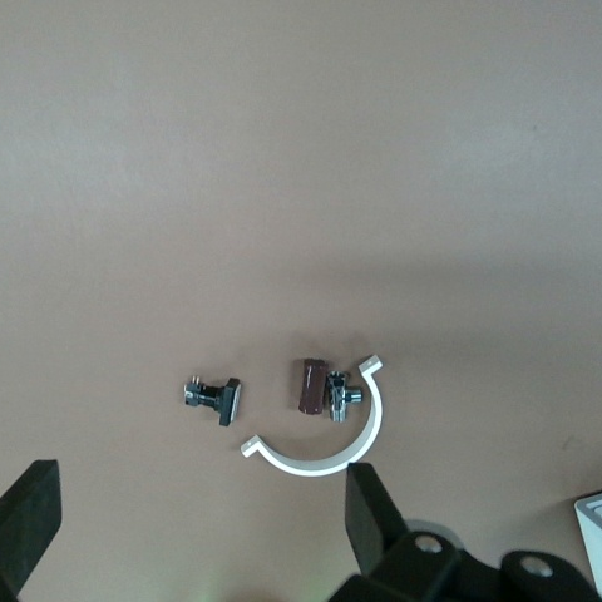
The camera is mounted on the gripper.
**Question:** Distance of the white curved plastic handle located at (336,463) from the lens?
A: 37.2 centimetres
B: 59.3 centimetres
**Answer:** B: 59.3 centimetres

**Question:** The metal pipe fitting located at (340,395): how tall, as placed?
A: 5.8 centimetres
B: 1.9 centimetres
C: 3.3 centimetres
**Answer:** B: 1.9 centimetres

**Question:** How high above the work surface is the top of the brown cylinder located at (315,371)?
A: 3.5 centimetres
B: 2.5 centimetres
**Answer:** B: 2.5 centimetres

